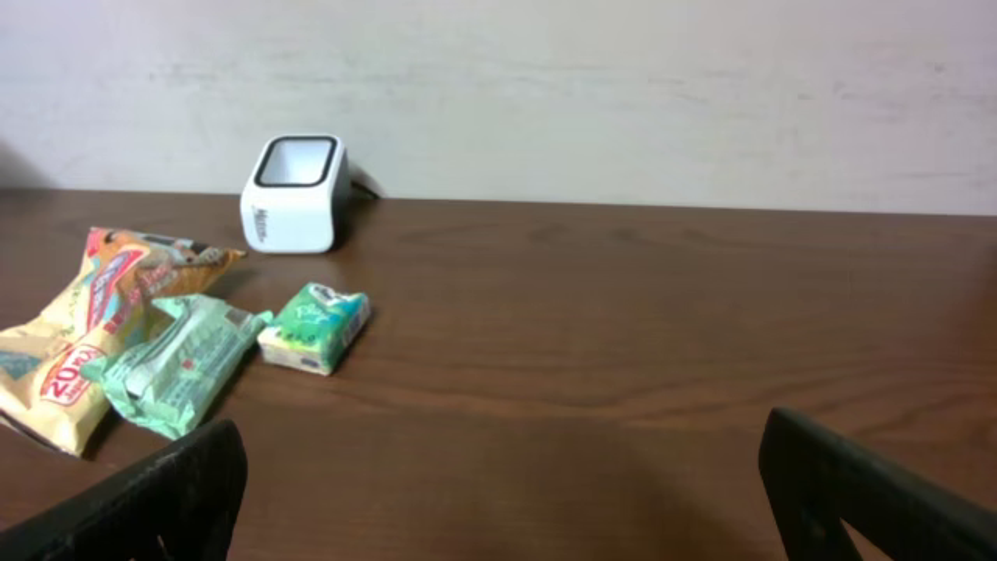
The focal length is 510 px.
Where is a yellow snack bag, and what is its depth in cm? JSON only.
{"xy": [140, 267], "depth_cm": 36.3}
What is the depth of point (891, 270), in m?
0.466
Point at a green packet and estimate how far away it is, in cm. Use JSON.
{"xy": [161, 381], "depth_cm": 30.0}
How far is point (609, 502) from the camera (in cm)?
26.6
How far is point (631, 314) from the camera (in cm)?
41.1
